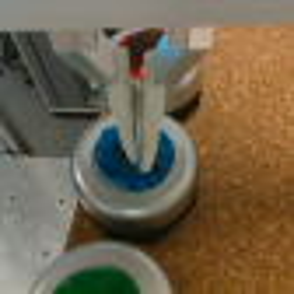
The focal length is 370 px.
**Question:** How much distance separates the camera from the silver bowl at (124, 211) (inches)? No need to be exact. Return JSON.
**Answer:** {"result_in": 7}

